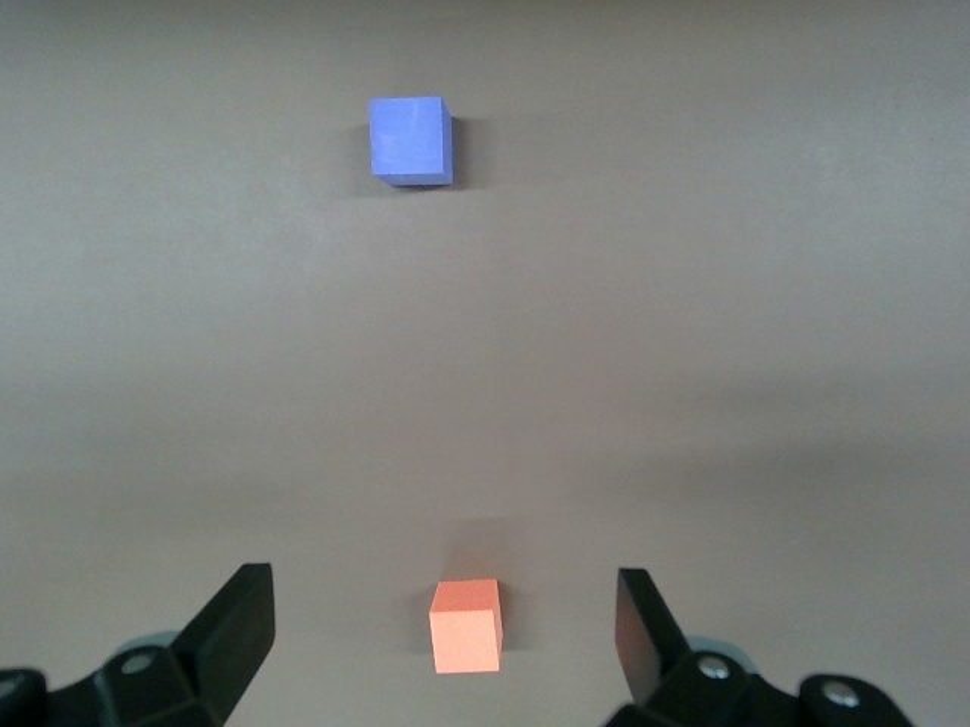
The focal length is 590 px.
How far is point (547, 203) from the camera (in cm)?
53.3
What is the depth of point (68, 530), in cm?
61.5
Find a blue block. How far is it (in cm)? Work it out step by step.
Pixel: (409, 127)
Endpoints: (411, 97), (411, 185)
Size in the image = 185 − 97 = 88 px
Actual size ≈ 7.0 cm
Depth = focal length × actual size ÷ size in the image = 590 × 7.0 ÷ 88 = 46.9 cm
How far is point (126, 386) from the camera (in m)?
0.59
